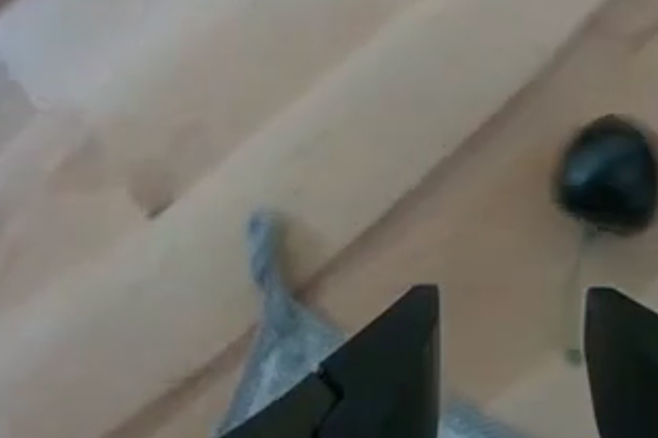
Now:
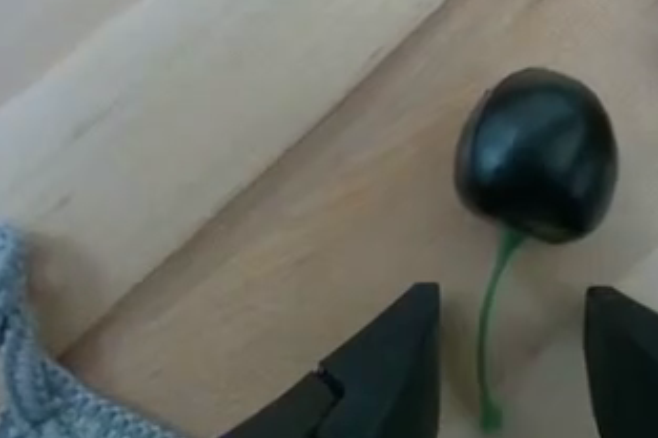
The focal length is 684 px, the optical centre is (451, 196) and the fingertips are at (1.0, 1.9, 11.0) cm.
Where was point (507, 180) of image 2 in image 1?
[586, 195]
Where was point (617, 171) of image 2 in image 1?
out of view
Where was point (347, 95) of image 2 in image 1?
[482, 126]
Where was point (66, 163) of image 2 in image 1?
[299, 167]
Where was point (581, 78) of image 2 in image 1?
[647, 120]
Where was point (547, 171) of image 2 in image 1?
[614, 190]
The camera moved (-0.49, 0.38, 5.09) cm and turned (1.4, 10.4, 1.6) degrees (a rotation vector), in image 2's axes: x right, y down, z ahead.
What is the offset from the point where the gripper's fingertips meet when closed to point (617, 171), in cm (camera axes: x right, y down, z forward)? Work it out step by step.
Same point in image 1: out of view, so can't triangulate
Estimated depth ~ 10.6 cm
Right of the camera = (x - centre x) * depth / focal length = (617 - 451) * 10.6 / 684 = 2.6 cm
Down from the camera = (y - centre y) * depth / focal length = (171 - 196) * 10.6 / 684 = -0.4 cm
Offset = (right, down, depth) - fingertips = (2.6, -0.4, 10.6) - (1.0, 1.9, 11.0) = (1.6, -2.3, -0.4) cm
Would closing now pinch that exact spot? no
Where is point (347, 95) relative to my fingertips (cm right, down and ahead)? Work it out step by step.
Same point in image 1: (482, 126)
Lens distortion: small
With the camera's turn undone = (482, 126) rotated by (-1.4, -10.4, -1.6) degrees = (356, 143)
Parallax in y = 143 - 95 = 48 px
Pixels from centre = 143 - 196 = -53 px
Depth = (focal length * move down - pixels from centre * move ahead) / parallax = (684 * 0.38 - (-53) * 5.09) / 48 = (259.92 - (-269.77)) / 48 = 529.69 / 48 = 11.0 cm
Right of the camera = (x - centre x) * depth / focal length = (347 - 451) * 11.0 / 684 = -1.7 cm
Down from the camera = (y - centre y) * depth / focal length = (95 - 196) * 11.0 / 684 = -1.6 cm
Offset = (right, down, depth) - fingertips = (-1.7, -1.6, 11.0) - (1.0, 1.9, 11.0) = (-2.7, -3.5, 0.0) cm
Would closing now pinch that exact spot? no
